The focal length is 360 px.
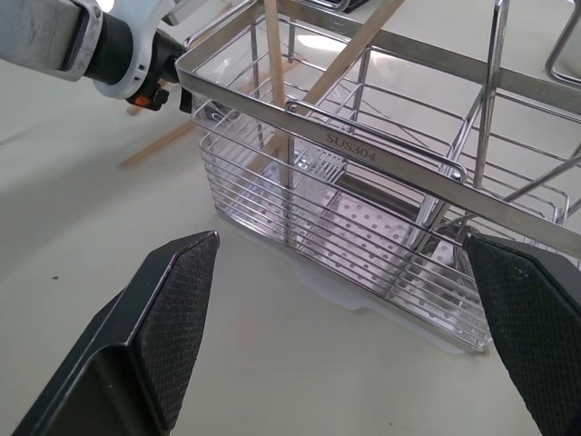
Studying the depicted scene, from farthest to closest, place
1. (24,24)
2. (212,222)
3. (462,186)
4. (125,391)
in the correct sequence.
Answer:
1. (212,222)
2. (24,24)
3. (462,186)
4. (125,391)

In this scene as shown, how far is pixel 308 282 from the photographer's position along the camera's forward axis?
0.27 meters

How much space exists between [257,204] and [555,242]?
0.18m

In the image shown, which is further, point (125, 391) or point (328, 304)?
point (328, 304)

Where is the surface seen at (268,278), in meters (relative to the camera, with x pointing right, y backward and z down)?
(-0.013, -0.267, 0.045)

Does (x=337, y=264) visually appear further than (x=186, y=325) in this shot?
Yes

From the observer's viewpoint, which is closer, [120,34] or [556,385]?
[556,385]

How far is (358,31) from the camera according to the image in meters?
0.19

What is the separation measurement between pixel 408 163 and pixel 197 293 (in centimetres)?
9.5

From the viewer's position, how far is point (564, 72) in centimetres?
37.7

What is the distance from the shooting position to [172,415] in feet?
0.23

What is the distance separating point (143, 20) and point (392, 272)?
0.825 ft

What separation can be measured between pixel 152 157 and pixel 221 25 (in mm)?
171

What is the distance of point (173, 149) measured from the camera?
339mm

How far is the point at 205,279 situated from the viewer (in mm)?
94

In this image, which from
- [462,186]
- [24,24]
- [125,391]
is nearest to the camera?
[125,391]

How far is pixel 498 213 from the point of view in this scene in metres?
0.14

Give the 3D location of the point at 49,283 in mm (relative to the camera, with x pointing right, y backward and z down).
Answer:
(-172, -258, 48)

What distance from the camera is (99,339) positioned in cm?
5.8

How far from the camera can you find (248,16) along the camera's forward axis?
204 millimetres

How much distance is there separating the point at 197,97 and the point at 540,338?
18.3 cm

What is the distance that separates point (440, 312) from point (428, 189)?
13.4cm

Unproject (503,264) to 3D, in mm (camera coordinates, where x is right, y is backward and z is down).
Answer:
(51, -84, 11)
